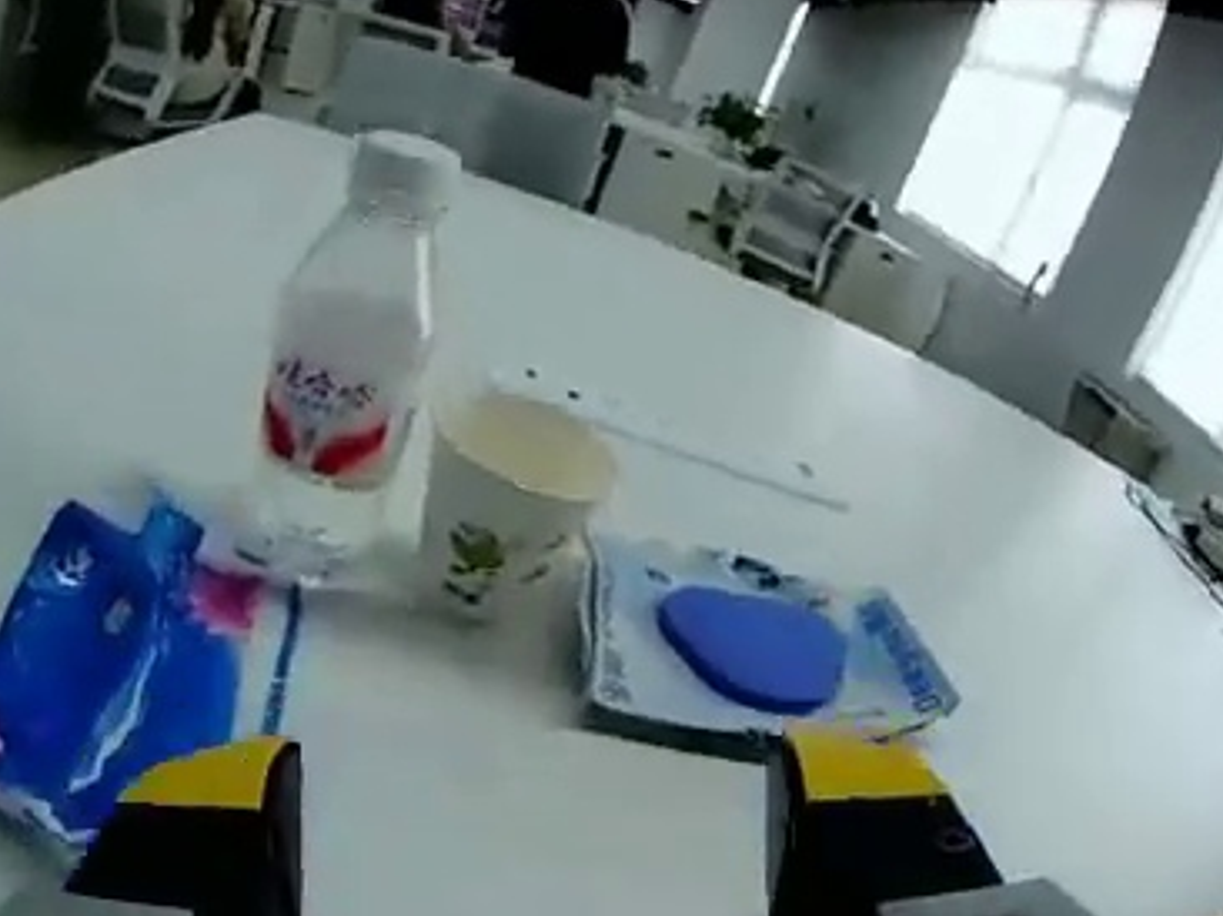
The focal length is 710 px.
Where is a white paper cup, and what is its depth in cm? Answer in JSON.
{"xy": [519, 476], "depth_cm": 25.5}
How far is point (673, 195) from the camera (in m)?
3.054
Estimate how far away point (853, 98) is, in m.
4.876
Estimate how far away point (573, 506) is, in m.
0.251
